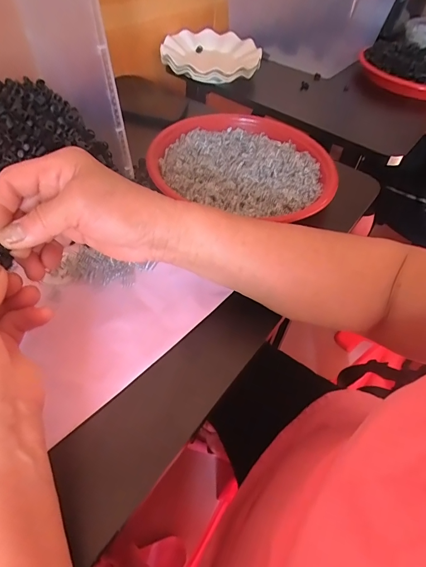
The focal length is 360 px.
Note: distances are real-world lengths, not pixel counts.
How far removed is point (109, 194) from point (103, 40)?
0.192 metres

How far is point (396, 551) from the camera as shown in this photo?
0.170 m

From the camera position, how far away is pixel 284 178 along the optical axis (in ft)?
1.518

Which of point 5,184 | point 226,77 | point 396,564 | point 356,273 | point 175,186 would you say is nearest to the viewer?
point 396,564

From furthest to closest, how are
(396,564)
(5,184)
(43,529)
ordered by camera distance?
1. (5,184)
2. (43,529)
3. (396,564)

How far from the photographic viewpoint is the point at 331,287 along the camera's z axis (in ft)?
0.998

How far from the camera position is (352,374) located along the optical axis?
68.0 cm

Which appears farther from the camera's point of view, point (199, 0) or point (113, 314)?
point (199, 0)

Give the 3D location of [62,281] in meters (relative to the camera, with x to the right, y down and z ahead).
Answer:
(-0.144, -0.002, 0.346)

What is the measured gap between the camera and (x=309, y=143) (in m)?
0.501

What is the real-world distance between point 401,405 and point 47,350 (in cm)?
26.8

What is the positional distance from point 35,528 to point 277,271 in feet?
0.747

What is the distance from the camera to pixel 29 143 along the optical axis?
0.394 m

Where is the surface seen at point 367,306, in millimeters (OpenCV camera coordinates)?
(132, 20, 310)

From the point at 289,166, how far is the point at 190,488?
0.789 meters

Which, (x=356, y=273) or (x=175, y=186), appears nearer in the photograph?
(x=356, y=273)

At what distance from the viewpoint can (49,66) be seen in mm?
411

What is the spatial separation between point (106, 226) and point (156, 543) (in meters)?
0.816

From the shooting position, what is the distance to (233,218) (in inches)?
11.62

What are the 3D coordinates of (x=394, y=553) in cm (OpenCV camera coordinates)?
(8.5, 12.7, 17.0)

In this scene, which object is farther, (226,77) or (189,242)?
(226,77)

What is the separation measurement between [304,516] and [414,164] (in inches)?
37.97

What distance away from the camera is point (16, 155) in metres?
0.386
